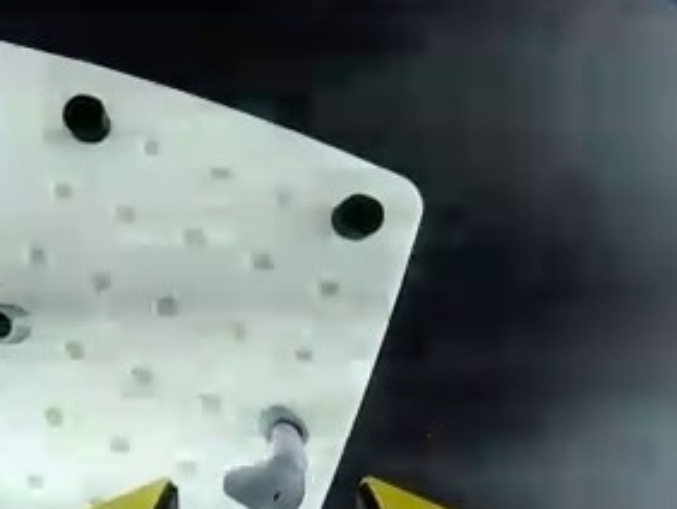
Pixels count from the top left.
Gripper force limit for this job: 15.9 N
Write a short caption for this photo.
White earbud on a dimpled board
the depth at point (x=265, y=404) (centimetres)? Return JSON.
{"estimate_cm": 13.3}
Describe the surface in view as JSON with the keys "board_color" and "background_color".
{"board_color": "white", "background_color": "black"}
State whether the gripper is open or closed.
It is open.
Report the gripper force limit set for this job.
The gripper force limit is 15.9 N.
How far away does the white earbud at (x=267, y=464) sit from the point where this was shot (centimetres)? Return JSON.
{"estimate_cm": 10.3}
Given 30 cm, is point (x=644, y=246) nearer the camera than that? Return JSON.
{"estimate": true}
